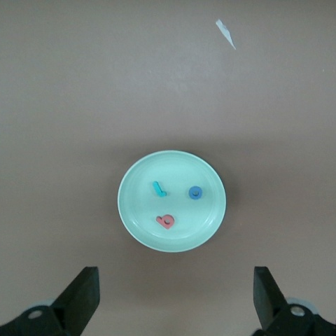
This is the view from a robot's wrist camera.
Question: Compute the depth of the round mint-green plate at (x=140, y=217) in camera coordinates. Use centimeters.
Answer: 51.9 centimeters or so.

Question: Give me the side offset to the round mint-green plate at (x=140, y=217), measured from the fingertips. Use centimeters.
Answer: Estimate: 9.3 centimeters left.

